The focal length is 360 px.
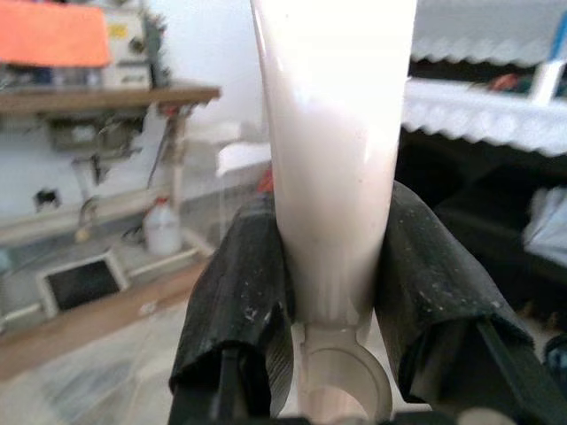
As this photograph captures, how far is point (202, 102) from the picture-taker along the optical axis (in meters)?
1.167

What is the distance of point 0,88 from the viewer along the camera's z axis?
0.920 m

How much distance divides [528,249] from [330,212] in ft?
3.154

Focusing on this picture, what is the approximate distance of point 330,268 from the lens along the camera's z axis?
68 millimetres

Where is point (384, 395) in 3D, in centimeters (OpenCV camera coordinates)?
(2.0, 3.7, 7.1)

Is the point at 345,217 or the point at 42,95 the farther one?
the point at 42,95

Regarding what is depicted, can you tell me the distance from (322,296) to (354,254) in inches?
0.45

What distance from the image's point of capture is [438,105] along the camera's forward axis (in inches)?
37.40

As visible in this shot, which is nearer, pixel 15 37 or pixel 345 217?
pixel 345 217

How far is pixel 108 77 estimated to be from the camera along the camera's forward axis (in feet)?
3.372

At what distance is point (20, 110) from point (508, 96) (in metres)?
1.204

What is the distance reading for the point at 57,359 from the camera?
39.15 inches

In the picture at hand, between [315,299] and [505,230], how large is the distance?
96.7 centimetres

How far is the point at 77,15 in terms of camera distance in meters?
0.938

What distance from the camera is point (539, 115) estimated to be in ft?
2.704

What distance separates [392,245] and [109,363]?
1133 millimetres

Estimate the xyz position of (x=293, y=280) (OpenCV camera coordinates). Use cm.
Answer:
(0.2, 1.4, 7.2)

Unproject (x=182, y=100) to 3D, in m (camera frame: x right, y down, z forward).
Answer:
(-0.314, -0.328, 1.092)

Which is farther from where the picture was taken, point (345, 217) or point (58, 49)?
point (58, 49)

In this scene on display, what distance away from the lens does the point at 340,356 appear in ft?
0.242

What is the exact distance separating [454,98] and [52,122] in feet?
3.823
